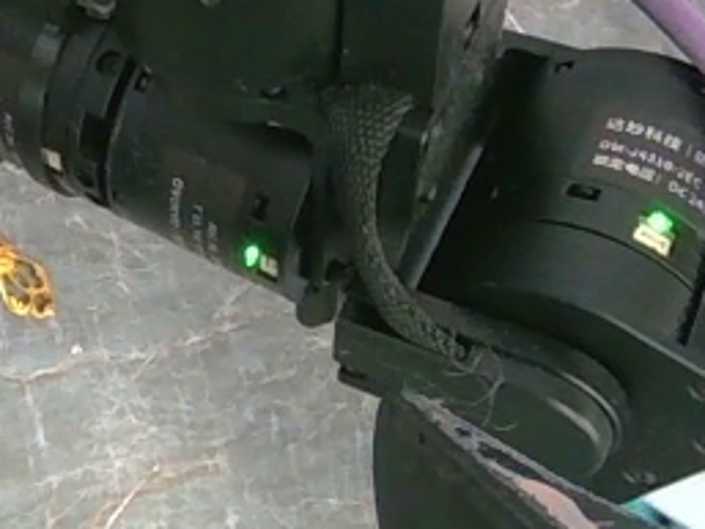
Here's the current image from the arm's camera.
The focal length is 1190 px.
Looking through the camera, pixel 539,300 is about 22.6 cm away.
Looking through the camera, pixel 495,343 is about 23.3 cm away.
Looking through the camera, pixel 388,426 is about 14.6 cm away.
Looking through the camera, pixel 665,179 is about 24.0 cm away.
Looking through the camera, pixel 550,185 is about 24.0 cm away.
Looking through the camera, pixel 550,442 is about 23.6 cm away.
